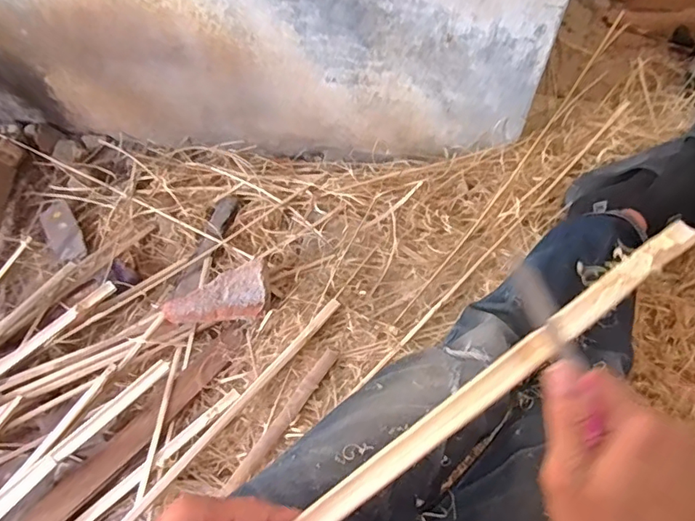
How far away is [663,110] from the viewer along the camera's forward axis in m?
1.00

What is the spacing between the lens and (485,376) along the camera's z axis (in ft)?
1.05

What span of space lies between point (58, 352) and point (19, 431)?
146mm

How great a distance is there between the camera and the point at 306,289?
0.93m

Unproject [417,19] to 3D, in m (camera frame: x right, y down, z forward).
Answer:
(0.104, -0.344, 0.799)

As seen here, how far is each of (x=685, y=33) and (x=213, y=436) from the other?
1330 millimetres

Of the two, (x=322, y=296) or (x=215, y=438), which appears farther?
(x=322, y=296)

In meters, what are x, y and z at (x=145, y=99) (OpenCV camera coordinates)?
(-0.381, -0.296, 1.050)

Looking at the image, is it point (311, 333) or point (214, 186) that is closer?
point (311, 333)

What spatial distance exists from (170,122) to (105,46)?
0.589ft

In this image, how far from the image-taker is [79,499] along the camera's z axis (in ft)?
2.52

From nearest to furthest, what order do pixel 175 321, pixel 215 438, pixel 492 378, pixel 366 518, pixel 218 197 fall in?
pixel 492 378
pixel 366 518
pixel 215 438
pixel 175 321
pixel 218 197

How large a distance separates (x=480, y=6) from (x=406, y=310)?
1.531ft

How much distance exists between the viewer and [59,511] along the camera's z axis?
758 mm

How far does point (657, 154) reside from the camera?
2.994 feet

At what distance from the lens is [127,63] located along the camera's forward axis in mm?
970

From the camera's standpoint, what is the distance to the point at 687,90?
40.71 inches

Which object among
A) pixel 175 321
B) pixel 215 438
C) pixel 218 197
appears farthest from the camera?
pixel 218 197

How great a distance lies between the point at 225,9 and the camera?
845 mm

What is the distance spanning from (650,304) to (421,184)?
1.432ft

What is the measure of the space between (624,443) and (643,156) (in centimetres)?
81.6

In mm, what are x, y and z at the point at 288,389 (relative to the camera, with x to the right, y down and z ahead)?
(-96, 216, 836)

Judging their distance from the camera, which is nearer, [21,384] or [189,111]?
[21,384]
